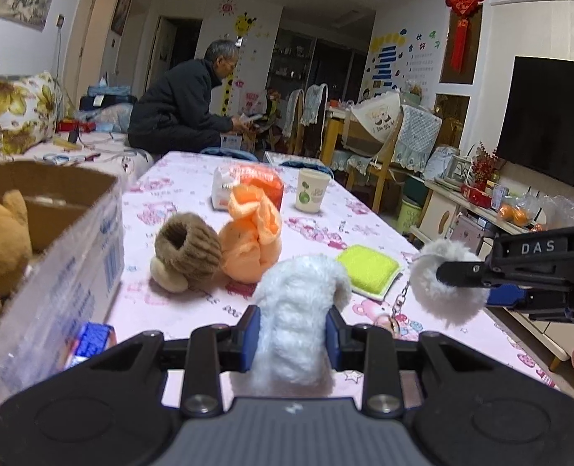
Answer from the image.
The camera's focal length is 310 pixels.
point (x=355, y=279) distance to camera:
34.7 cm
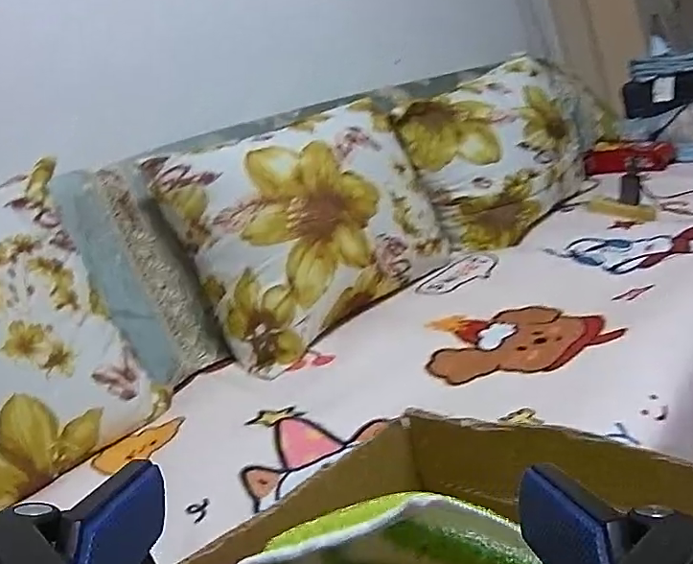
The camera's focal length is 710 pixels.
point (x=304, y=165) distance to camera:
102.5 cm
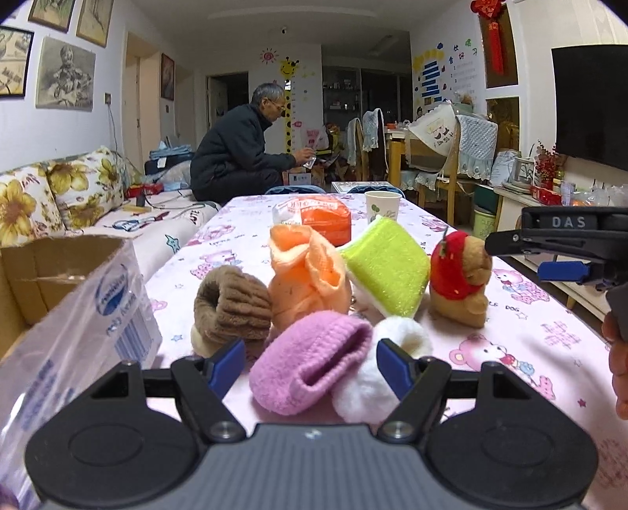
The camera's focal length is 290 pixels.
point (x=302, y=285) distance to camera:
20.9 cm
